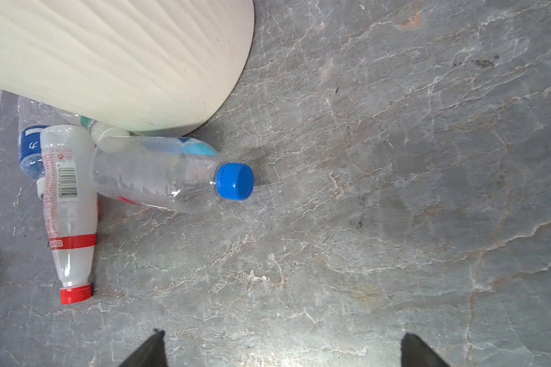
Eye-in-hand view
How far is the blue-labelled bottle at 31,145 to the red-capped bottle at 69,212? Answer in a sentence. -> They're about 115 millimetres apart.
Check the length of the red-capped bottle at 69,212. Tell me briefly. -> Roughly 205 millimetres.
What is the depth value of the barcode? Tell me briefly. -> Maybe 331 millimetres.
